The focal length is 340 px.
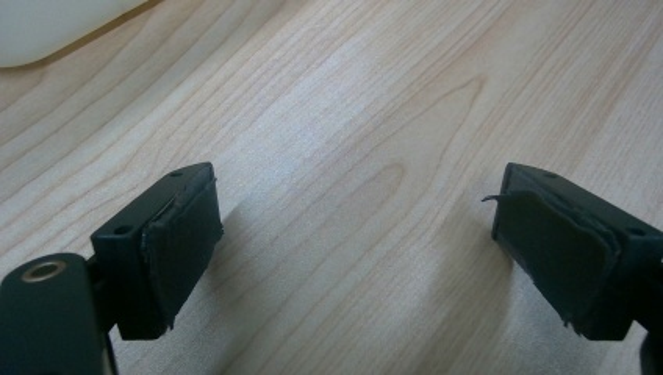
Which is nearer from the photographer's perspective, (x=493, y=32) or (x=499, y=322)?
(x=499, y=322)

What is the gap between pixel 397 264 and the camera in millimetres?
97

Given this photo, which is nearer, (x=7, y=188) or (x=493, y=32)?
(x=7, y=188)

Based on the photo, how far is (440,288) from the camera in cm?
9.4

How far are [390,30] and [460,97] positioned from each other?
40mm

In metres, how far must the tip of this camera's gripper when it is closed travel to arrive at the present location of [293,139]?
0.029

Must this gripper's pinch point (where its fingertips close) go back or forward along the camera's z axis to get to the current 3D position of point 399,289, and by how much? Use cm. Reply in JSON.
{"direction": "back", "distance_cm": 1.8}

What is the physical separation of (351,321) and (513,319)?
4.4cm

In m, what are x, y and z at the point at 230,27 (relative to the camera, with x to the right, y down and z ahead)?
(-0.040, -0.064, 0.135)

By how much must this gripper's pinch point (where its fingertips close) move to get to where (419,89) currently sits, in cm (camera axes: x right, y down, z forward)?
(2.2, -3.7, 1.1)

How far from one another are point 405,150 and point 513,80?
0.053 metres

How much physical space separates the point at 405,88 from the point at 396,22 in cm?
3.4

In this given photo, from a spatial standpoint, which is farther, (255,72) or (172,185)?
(255,72)

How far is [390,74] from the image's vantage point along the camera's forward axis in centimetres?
12.6

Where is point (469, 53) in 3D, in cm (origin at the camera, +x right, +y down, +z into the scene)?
(5.3, -5.2, 13.0)

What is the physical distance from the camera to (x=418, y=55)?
130 millimetres

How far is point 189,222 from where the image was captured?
0.074 meters

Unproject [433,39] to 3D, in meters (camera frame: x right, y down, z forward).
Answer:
(0.040, -0.058, 0.133)

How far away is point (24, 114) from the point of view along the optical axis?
11.6cm

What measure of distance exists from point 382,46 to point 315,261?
3.43 inches

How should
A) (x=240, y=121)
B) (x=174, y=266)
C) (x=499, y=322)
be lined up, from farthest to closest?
1. (x=240, y=121)
2. (x=499, y=322)
3. (x=174, y=266)

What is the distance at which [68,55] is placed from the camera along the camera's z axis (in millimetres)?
128

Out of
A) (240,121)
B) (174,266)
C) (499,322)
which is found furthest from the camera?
(240,121)

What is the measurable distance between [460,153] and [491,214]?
0.87 inches

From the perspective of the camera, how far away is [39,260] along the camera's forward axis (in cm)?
6.2

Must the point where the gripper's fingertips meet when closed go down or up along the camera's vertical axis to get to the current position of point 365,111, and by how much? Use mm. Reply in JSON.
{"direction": "up", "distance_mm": 28}

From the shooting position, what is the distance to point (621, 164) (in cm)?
11.1
